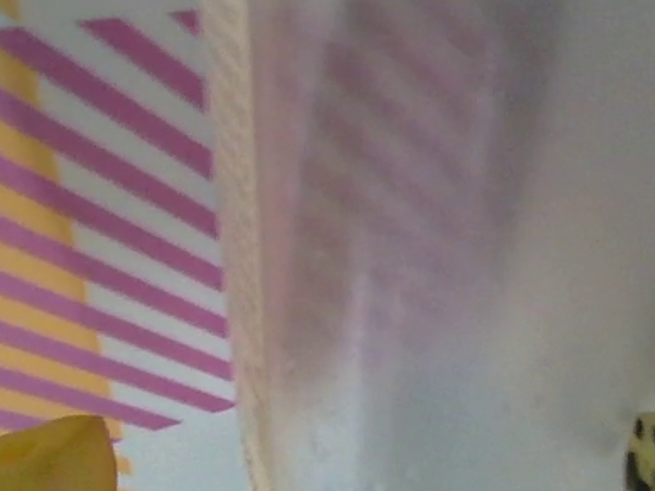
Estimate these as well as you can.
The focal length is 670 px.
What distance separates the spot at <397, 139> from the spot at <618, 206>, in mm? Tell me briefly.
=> approx 35 mm
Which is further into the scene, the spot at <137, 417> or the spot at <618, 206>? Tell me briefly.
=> Looks like the spot at <137, 417>.
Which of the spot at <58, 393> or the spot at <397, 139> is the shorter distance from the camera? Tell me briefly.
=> the spot at <397, 139>
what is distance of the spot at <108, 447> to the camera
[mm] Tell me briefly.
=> About 96 mm from the camera.
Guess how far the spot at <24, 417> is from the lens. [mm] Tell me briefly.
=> It's 125 mm away.
